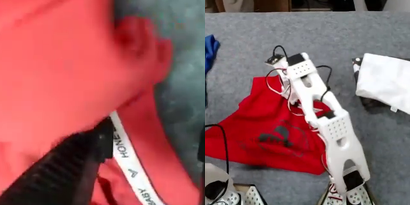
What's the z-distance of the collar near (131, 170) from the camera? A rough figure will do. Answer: 13 cm
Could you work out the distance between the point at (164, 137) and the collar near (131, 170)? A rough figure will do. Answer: 2 cm
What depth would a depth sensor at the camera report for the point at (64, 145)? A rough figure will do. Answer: 11 cm
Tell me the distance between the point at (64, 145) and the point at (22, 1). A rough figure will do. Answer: 5 cm
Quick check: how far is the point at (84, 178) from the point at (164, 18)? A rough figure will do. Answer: 6 cm
